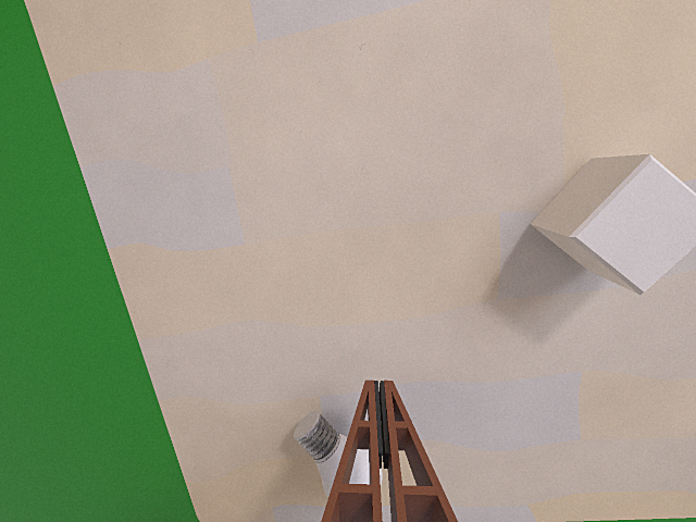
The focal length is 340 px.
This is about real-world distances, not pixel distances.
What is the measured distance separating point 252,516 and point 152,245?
0.17 metres

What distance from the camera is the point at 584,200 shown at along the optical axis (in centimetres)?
12.4

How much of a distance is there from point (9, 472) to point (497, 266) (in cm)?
32.2

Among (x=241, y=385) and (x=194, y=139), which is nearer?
(x=194, y=139)

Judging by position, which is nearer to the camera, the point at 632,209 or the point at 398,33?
the point at 632,209

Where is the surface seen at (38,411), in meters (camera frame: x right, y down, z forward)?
(-0.185, 0.090, 0.204)

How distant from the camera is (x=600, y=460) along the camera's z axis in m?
0.18

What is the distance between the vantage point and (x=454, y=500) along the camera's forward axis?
0.626 ft

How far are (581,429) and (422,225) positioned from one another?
0.435 feet

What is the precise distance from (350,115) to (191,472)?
0.717 feet

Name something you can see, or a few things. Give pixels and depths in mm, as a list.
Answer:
- bulb (330,450): 164 mm
- block (623,220): 114 mm

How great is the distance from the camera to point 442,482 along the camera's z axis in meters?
0.19

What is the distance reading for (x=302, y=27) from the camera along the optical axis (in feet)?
0.46

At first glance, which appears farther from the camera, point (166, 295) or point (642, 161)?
point (166, 295)

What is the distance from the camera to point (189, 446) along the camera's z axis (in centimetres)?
19.9

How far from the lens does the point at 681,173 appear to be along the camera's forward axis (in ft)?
0.46

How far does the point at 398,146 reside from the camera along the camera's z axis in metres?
0.15

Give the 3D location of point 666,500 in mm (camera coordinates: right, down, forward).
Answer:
(166, 125, 178)
